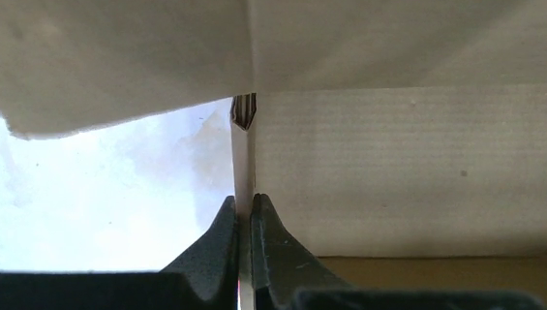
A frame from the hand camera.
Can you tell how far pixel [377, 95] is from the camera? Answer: 6.5 in
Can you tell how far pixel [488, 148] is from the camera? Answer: 7.0 in
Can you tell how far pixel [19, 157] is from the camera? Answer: 6.7 in
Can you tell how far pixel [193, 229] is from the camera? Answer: 7.5 in
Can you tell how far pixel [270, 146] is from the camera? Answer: 6.7 in
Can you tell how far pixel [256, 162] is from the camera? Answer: 6.8 in
